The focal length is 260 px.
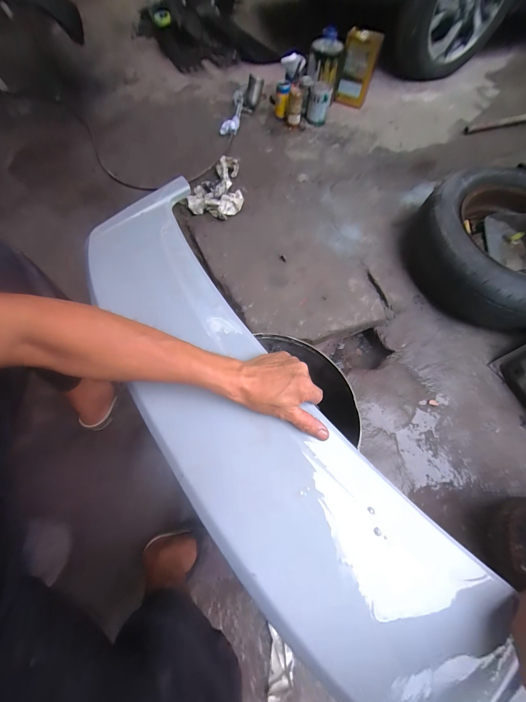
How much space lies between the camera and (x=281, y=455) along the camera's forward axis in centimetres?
33.6

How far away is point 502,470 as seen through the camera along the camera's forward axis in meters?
0.715

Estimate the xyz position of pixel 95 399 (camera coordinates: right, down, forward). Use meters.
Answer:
(-0.456, 0.131, 0.704)

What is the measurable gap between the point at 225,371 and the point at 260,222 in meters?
0.875

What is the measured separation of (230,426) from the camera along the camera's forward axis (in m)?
0.351

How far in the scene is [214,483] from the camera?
32.6 centimetres

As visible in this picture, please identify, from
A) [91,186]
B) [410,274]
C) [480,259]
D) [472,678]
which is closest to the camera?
[472,678]

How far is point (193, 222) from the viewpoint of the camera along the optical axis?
1.009m

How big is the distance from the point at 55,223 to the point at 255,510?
5.087 feet

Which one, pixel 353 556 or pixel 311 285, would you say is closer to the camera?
pixel 353 556

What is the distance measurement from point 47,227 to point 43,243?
0.089m

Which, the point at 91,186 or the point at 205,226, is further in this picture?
the point at 91,186

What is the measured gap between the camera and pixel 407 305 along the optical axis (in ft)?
2.988

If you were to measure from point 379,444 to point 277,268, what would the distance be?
656 millimetres

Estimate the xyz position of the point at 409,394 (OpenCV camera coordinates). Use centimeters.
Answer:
(45.9, 13.6, 81.1)

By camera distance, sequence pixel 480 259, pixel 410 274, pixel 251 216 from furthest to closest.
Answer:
pixel 251 216 > pixel 410 274 > pixel 480 259

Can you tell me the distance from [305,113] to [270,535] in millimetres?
1723

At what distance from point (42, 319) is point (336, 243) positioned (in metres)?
0.951

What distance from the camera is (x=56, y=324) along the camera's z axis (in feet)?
0.860

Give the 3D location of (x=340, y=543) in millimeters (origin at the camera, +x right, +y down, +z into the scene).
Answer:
(90, 224, 300)

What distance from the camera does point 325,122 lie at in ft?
4.155

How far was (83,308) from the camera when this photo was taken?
0.285 meters
